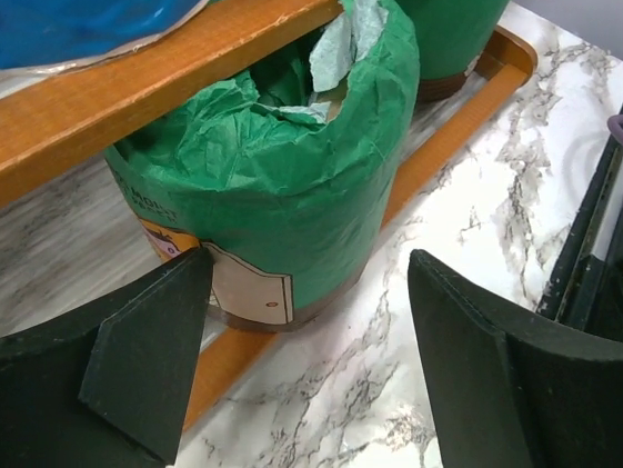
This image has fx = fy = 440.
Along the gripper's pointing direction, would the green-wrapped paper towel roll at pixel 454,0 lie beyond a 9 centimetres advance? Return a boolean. True
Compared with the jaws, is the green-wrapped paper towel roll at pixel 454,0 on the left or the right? Right.
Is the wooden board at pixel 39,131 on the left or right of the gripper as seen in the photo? Left.
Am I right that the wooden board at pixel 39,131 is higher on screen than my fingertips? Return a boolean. True.
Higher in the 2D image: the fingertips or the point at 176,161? The point at 176,161.
